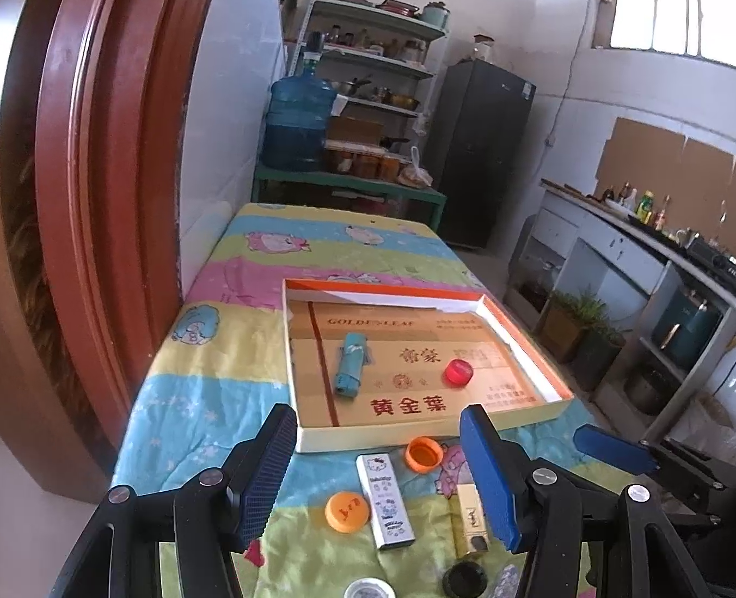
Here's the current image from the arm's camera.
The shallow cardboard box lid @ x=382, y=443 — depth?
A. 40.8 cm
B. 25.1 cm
B. 25.1 cm
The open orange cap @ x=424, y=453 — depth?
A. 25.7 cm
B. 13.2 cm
A. 25.7 cm
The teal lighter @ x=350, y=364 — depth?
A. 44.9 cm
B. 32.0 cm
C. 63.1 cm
B. 32.0 cm
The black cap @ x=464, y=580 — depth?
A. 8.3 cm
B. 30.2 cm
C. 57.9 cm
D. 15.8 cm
D. 15.8 cm
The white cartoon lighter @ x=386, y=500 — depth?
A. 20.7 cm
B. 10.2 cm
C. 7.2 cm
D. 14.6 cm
A. 20.7 cm
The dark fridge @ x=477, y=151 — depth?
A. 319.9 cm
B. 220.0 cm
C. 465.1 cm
B. 220.0 cm
